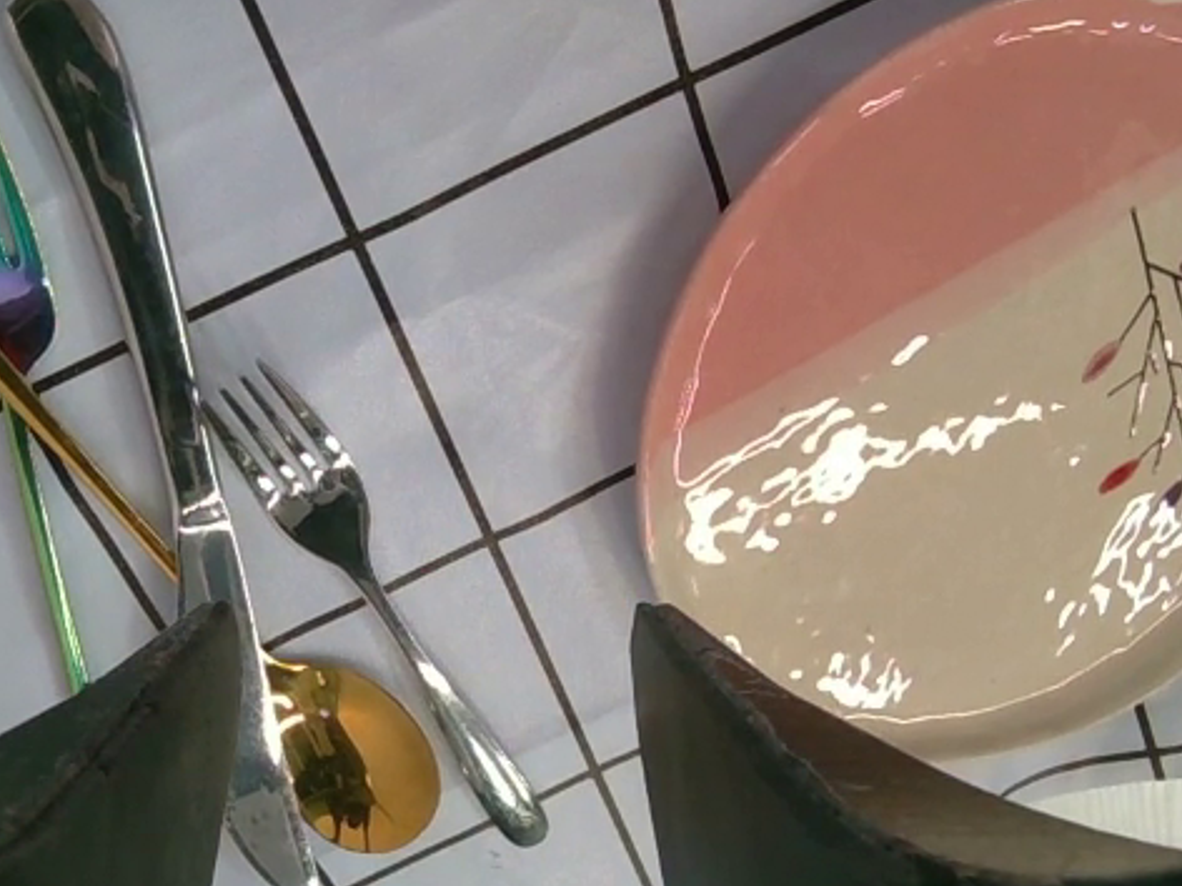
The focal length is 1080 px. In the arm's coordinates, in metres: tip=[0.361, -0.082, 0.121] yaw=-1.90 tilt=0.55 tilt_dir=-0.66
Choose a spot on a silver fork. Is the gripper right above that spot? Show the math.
Silver fork: pixel (311, 491)
Where the gripper would land: (348, 409)
Error right in the picture ≈ -0.009 m
Error up in the picture ≈ -0.019 m
Picture right, in the arm's axes = (cos(yaw), sin(yaw)) = (cos(-1.90), sin(-1.90)) = (-0.323, -0.946)
Picture up, in the arm's axes = (-sin(yaw), cos(yaw)) = (0.946, -0.323)
Move = error right × picture right + error up × picture up = -0.009 × (-0.323, -0.946) + (-0.019) × (0.946, -0.323) = (-0.015, 0.015) m
Goal = tip + move = (0.361, -0.082) + (-0.015, 0.015) = (0.346, -0.067) m
Length of the move = √((-0.015)² + 0.015²) = 0.021 m
Lined up (within 0.02 m)? 0.021 ≥ 0.02, so no
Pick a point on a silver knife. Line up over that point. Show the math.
Silver knife: pixel (61, 28)
Where the gripper would land: (348, 409)
Error right in the picture ≈ -0.052 m
Error up in the picture ≈ 0.082 m
Picture right, in the arm's axes = (cos(yaw), sin(yaw)) = (cos(-1.90), sin(-1.90)) = (-0.323, -0.946)
Picture up, in the arm's axes = (-sin(yaw), cos(yaw)) = (0.946, -0.323)
Move = error right × picture right + error up × picture up = -0.052 × (-0.323, -0.946) + 0.082 × (0.946, -0.323) = (0.094, 0.023) m
Goal = tip + move = (0.361, -0.082) + (0.094, 0.023) = (0.455, -0.059) m
Length of the move = √(0.094² + 0.023²) = 0.097 m
Lined up already (within 0.02 m)? 0.097 ≥ 0.02, so no
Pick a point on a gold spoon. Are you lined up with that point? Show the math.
Gold spoon: pixel (364, 767)
Where the gripper would land: (348, 409)
Error right in the picture ≈ 0.000 m
Error up in the picture ≈ -0.096 m
Picture right, in the arm's axes = (cos(yaw), sin(yaw)) = (cos(-1.90), sin(-1.90)) = (-0.323, -0.946)
Picture up, in the arm's axes = (-sin(yaw), cos(yaw)) = (0.946, -0.323)
Move = error right × picture right + error up × picture up = 0.000 × (-0.323, -0.946) + (-0.096) × (0.946, -0.323) = (-0.091, 0.031) m
Goal = tip + move = (0.361, -0.082) + (-0.091, 0.031) = (0.270, -0.051) m
Length of the move = √((-0.091)² + 0.031²) = 0.096 m
Lined up (within 0.02 m)? 0.096 ≥ 0.02, so no
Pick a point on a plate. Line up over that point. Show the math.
Plate: pixel (1035, 341)
Where the gripper would land: (348, 409)
Error right in the picture ≈ 0.176 m
Error up in the picture ≈ 0.008 m
Picture right, in the arm's axes = (cos(yaw), sin(yaw)) = (cos(-1.90), sin(-1.90)) = (-0.323, -0.946)
Picture up, in the arm's axes = (-sin(yaw), cos(yaw)) = (0.946, -0.323)
Move = error right × picture right + error up × picture up = 0.176 × (-0.323, -0.946) + 0.008 × (0.946, -0.323) = (-0.049, -0.169) m
Goal = tip + move = (0.361, -0.082) + (-0.049, -0.169) = (0.312, -0.251) m
Length of the move = √((-0.049)² + (-0.169)²) = 0.176 m
Lined up already (within 0.02 m)? 0.176 ≥ 0.02, so no
